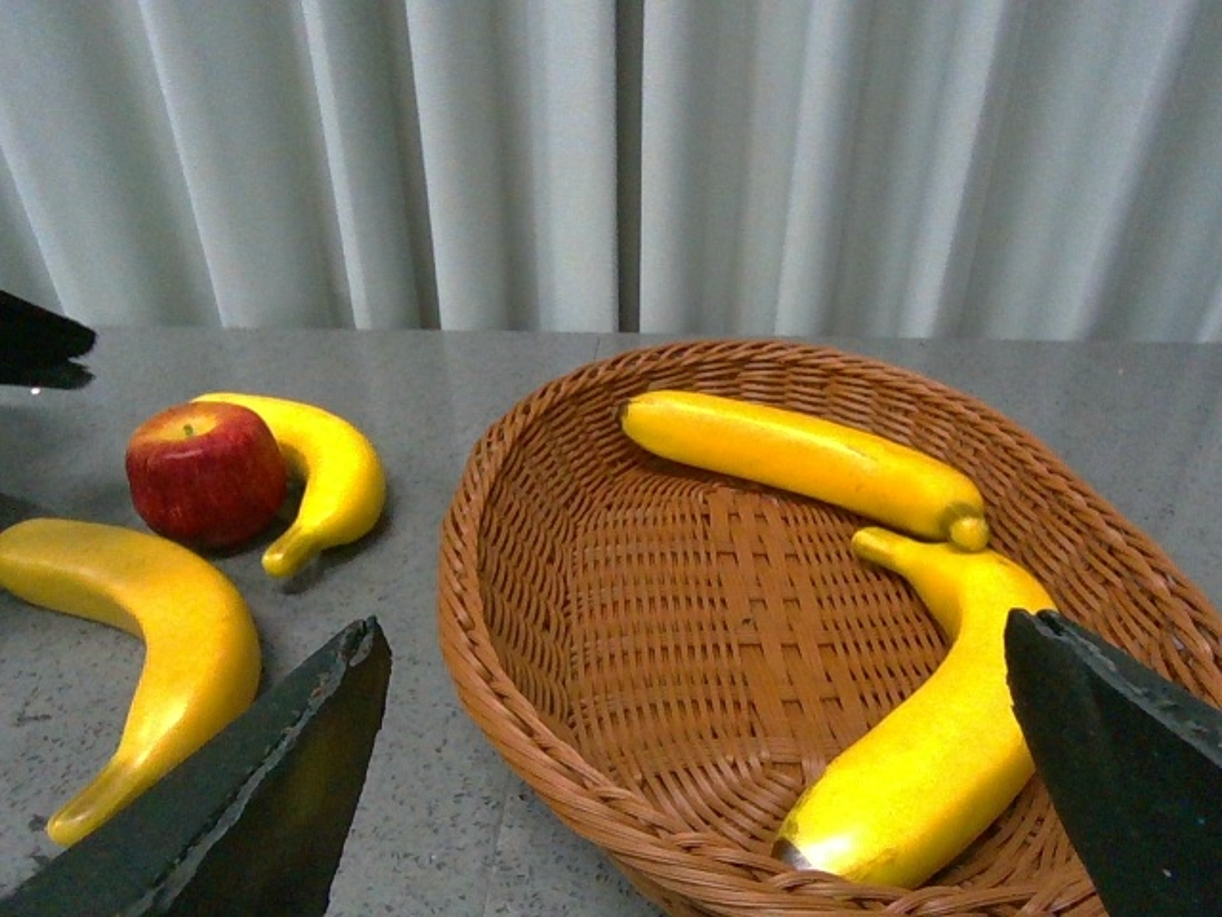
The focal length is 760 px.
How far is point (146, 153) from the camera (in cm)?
62.3
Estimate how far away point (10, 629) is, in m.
0.328
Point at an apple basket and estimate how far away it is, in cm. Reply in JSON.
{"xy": [673, 639], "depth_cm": 31.0}
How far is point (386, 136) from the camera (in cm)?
59.9
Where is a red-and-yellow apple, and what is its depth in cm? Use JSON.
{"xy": [205, 463], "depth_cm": 34.7}
